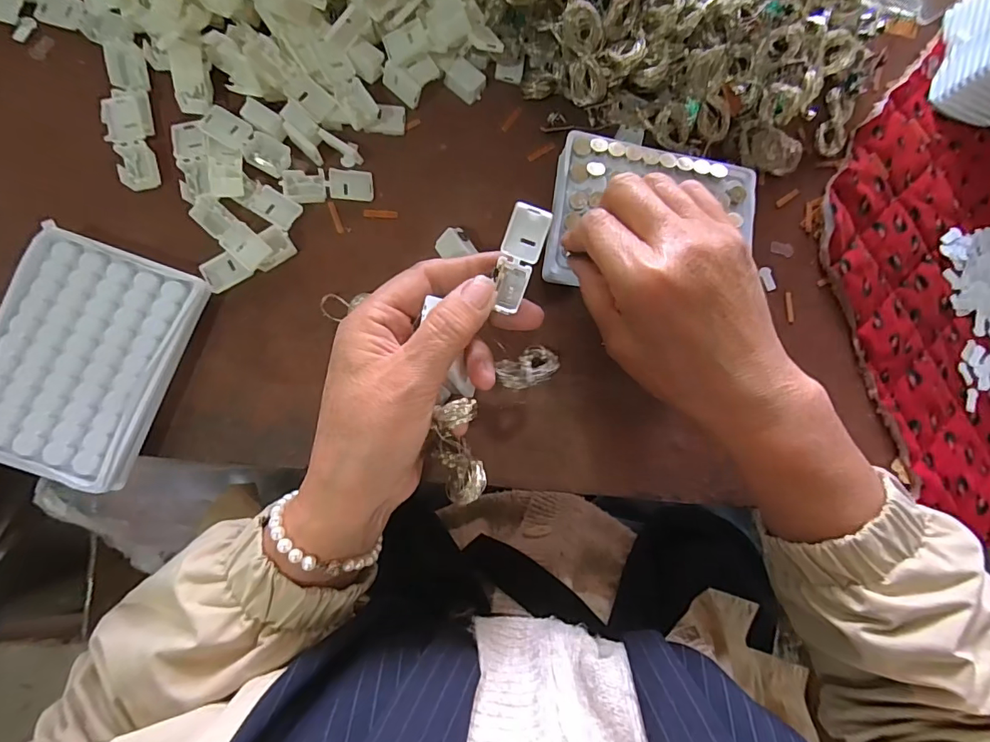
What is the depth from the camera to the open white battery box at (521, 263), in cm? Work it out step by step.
Opposite edges: (534, 206), (499, 313)
True span across the line of sight ~ 5.8 cm
Span in pixels = sqrt((534 - 499)**2 + (313 - 206)**2) = 113 px
Focal length ~ 480 px
Depth = focal length * true span / span in pixels = 480 * 5.8 / 113 = 24.6 cm
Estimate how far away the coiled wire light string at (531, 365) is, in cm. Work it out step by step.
Opposite edges: (498, 382), (557, 355)
True span across the line of sight ~ 4.1 cm
Span in pixels = sqrt((557 - 498)**2 + (382 - 355)**2) = 65 px
Depth = focal length * true span / span in pixels = 480 * 4.1 / 65 = 30.3 cm
